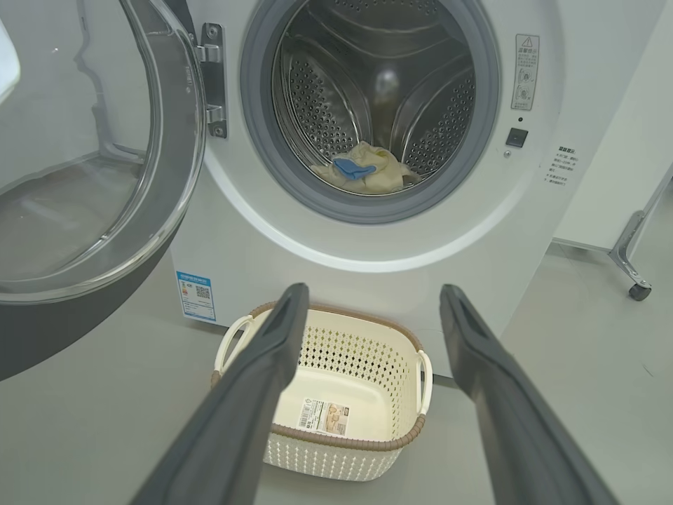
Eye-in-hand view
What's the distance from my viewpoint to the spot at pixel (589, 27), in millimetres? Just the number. 304
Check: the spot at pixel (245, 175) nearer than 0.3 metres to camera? No.
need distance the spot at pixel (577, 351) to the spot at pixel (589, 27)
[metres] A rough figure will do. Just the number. 0.71
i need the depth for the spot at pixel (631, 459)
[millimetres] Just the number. 527
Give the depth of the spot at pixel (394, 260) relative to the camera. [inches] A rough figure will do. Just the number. 21
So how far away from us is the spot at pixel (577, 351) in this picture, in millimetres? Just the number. 742
